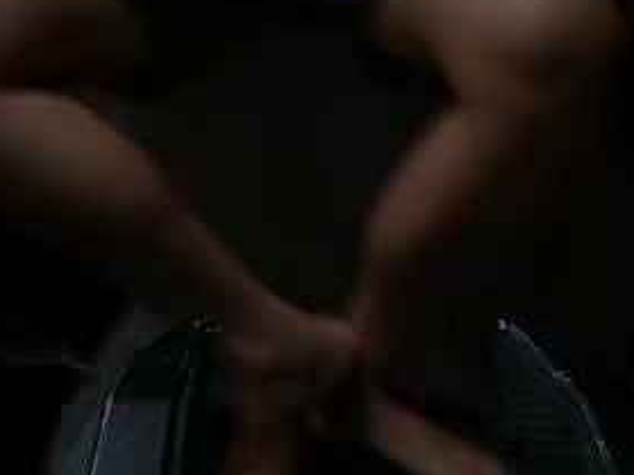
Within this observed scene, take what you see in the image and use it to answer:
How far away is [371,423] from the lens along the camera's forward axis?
861 millimetres

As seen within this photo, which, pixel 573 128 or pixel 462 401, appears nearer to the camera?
pixel 573 128

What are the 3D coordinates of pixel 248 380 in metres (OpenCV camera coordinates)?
(-0.060, 0.125, 0.810)

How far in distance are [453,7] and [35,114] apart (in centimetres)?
32.8

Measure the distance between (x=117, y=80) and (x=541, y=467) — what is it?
77.5 centimetres

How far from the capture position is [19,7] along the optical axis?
70.4 centimetres

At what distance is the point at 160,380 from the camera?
8.8 cm

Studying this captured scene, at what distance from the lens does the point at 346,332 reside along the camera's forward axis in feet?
2.744

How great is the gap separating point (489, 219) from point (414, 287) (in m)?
0.099

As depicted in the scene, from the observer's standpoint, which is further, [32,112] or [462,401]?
[462,401]

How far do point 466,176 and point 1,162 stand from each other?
0.350 m

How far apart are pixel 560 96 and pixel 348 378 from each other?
13.07 inches

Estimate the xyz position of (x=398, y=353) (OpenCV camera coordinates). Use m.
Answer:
(0.073, 0.102, 0.825)

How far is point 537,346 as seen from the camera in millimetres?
107

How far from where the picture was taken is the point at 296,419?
2.705 feet

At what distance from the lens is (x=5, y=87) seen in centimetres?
68.8

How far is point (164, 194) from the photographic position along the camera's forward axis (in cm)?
74.7

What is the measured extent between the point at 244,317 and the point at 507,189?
254mm

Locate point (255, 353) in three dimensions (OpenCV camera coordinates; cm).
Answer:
(-5.3, 9.9, 79.8)

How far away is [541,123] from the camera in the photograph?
64.8 centimetres

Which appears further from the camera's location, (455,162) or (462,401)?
(462,401)
